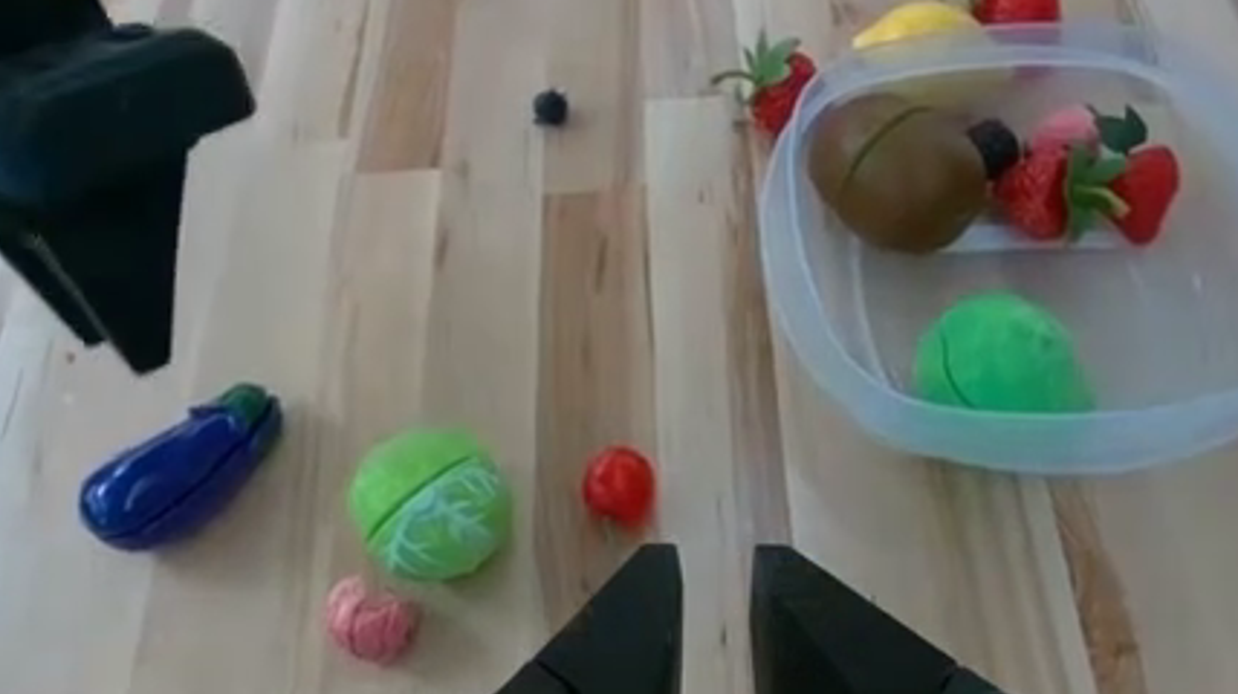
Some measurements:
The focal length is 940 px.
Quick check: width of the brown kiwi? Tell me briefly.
roughly 70 millimetres
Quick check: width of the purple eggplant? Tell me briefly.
roughly 33 millimetres
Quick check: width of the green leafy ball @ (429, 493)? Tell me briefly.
roughly 47 millimetres
